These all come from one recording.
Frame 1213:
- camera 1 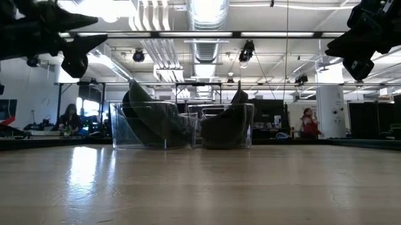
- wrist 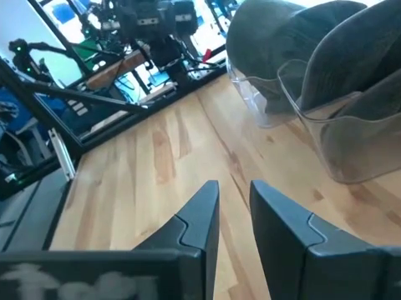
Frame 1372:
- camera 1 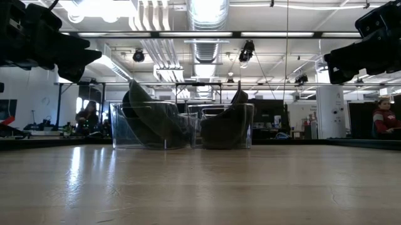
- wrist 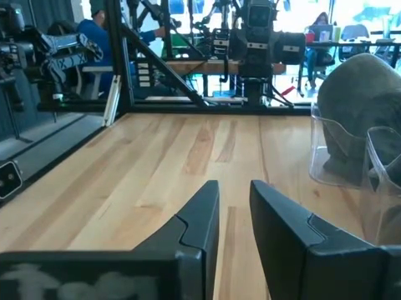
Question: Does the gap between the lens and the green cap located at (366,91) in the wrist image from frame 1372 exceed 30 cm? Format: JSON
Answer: {"value": true}

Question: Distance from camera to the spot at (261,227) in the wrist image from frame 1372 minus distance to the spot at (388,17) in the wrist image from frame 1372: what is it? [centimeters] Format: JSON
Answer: {"value_cm": -323.8}

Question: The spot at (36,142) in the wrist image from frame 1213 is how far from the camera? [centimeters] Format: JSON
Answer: {"value_cm": 205.0}

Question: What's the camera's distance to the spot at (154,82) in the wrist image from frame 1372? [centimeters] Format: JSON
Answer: {"value_cm": 197.4}

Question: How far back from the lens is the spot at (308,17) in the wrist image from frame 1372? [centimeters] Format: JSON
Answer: {"value_cm": 341.8}

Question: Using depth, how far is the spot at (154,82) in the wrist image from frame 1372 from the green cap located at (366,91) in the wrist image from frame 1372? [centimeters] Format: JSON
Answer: {"value_cm": 171.8}

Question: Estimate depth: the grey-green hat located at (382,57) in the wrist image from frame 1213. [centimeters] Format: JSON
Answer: {"value_cm": 24.2}

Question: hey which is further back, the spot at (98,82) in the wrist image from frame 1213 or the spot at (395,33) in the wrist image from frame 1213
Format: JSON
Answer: {"value": "spot at (98,82) in the wrist image from frame 1213"}

